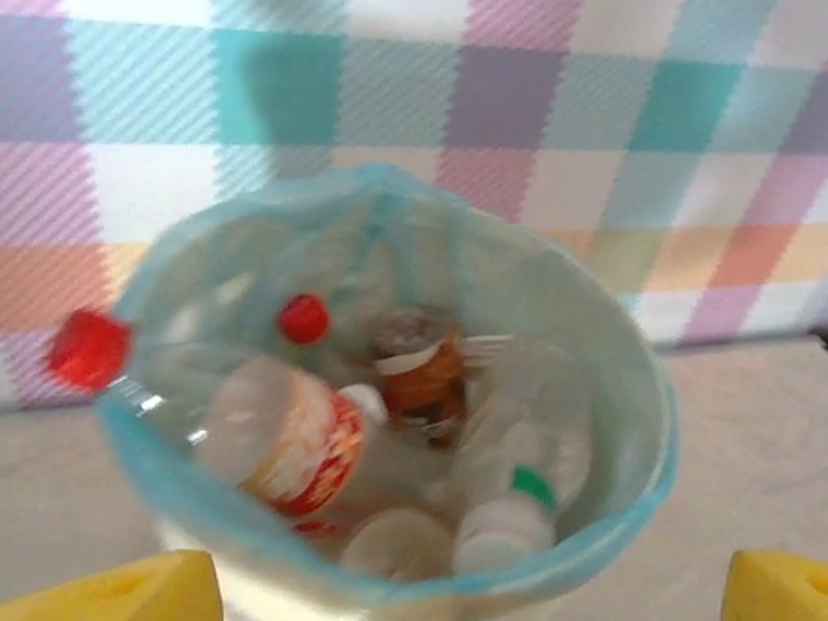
Suppose the image were accidentally flipped top-to-bottom. On which side of centre would the red-labelled bottle located at (x=283, y=446) then be, right or left?
(1) right (2) left
(2) left
Would the red-labelled bottle located at (x=283, y=446) survive a crop that discards the left half of the image?
(1) yes (2) no
(2) no
